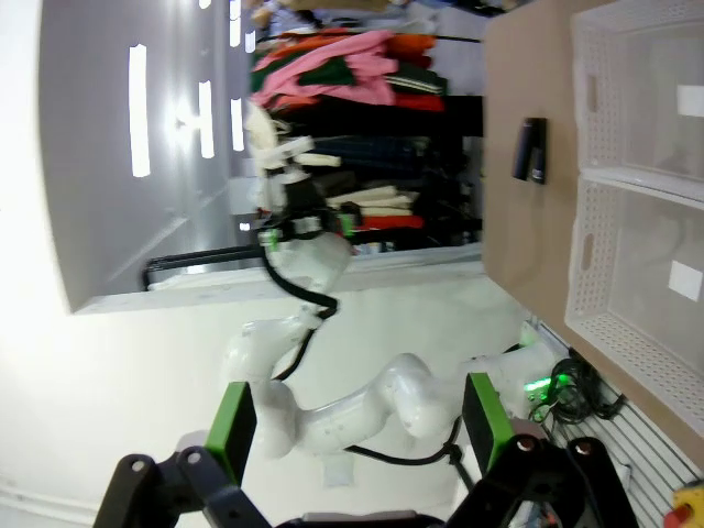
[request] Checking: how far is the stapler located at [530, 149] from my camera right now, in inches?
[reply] 24.3 in
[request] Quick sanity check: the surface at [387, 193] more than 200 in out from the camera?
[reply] no
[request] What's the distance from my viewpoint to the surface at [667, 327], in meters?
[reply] 0.384 m
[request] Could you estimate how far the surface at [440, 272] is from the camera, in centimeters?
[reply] 199.8 cm
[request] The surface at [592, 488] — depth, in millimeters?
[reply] 73 mm
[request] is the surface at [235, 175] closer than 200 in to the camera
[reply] no
